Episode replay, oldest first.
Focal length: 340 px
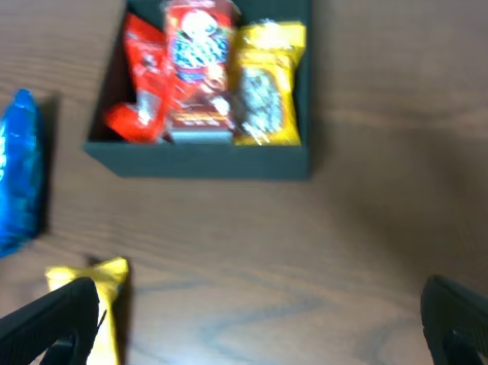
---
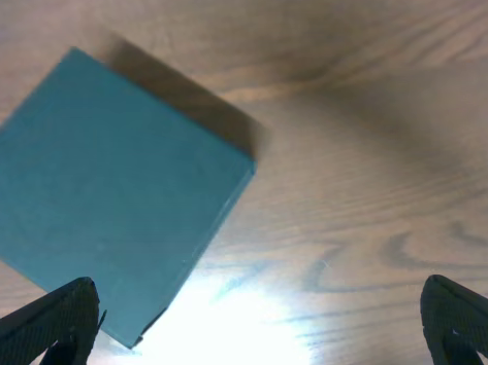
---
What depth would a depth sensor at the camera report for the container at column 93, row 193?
approximately 29.1 cm
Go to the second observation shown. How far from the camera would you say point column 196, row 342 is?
approximately 36.3 cm
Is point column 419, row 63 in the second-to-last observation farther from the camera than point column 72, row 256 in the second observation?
yes
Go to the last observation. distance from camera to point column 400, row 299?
approximately 35.7 cm
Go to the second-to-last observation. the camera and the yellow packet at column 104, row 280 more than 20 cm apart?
yes
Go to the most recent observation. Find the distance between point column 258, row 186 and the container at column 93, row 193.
approximately 16.8 cm
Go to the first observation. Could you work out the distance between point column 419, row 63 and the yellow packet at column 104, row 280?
approximately 39.7 cm
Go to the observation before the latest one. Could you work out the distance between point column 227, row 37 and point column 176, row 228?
approximately 19.4 cm
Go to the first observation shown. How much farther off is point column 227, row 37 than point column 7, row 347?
approximately 24.8 cm
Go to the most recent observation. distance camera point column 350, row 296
approximately 36.0 cm
